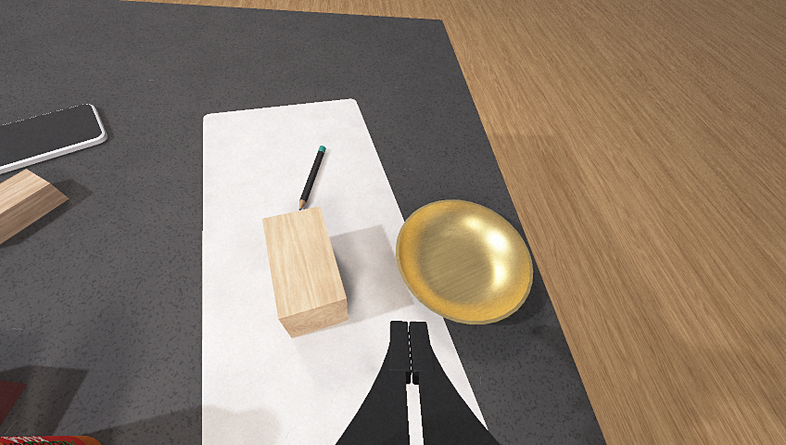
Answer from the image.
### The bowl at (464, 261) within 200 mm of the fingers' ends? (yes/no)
yes

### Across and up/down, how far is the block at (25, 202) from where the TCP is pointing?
349 mm left and 40 mm up.

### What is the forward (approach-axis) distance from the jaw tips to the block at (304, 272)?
About 81 mm along the axis.

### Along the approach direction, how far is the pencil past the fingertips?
It's 212 mm.

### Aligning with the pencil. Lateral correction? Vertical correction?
101 mm left and 56 mm up.

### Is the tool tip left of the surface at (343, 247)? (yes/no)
no

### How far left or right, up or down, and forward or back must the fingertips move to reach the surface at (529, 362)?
111 mm right, 94 mm down and 93 mm forward in the gripper frame.

